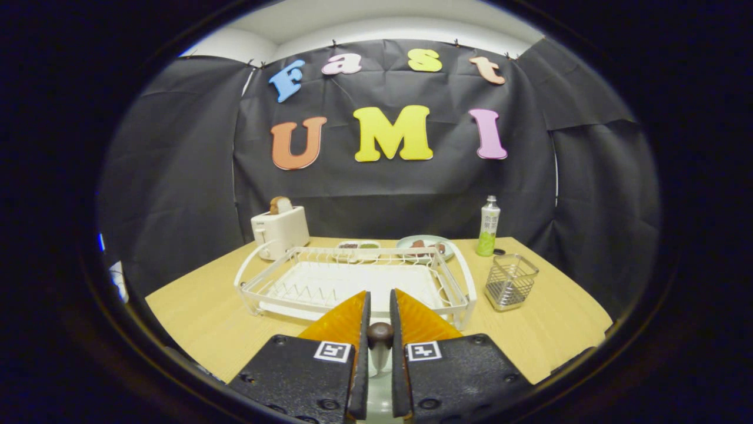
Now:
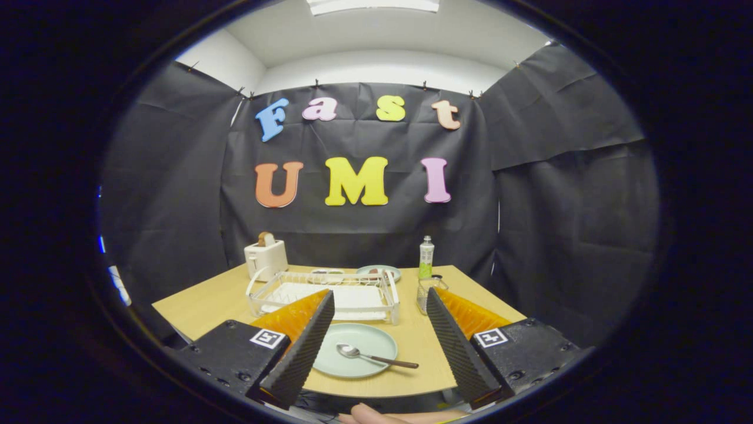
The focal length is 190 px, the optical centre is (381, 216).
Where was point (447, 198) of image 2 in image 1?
[503, 154]
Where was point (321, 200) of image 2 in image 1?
[350, 156]
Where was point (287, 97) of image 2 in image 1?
[303, 58]
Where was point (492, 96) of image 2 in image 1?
[531, 58]
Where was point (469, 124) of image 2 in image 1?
[513, 81]
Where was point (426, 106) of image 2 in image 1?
[464, 61]
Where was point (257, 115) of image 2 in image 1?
[271, 80]
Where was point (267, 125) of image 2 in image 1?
[282, 87]
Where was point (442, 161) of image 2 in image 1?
[493, 113]
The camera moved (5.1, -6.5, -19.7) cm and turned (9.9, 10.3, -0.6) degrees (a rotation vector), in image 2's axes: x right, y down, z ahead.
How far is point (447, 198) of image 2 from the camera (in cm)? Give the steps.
In image 1: (503, 154)
Lens distortion: too large to triangulate
Estimated depth ≈ 104.7 cm
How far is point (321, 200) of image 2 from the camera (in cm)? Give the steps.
In image 1: (350, 156)
Lens distortion: too large to triangulate
Estimated depth ≈ 99.6 cm
